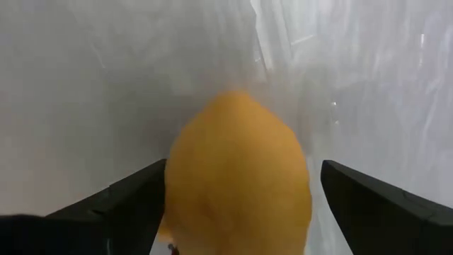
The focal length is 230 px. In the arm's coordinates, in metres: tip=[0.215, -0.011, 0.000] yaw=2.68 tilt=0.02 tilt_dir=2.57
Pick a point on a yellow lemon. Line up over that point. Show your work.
Yellow lemon: pixel (237, 178)
Going straight down, the gripper lands at: (248, 168)
Error right in the image ≈ -0.008 m
Error up in the image ≈ 0.011 m, ignoring height (the point only appears below the landing spot because of the viewpoint)
Image right, in the arm's axes = (cos(yaw), sin(yaw)) = (cos(2.68), sin(2.68)) = (-0.895, 0.445)
Image up, in the arm's axes = (-sin(yaw), cos(yaw)) = (-0.445, -0.895)
Move = error right · image right + error up · image up = -0.008 · (-0.895, 0.445) + 0.011 · (-0.445, -0.895) = (0.002, -0.013) m
Goal = tip + move = (0.215, -0.011) + (0.002, -0.013) = (0.217, -0.024) m
Length of the move = √(0.002² + (-0.013)²) = 0.013 m
Already lined up (within 0.02 m)? 0.013 < 0.02, so yes
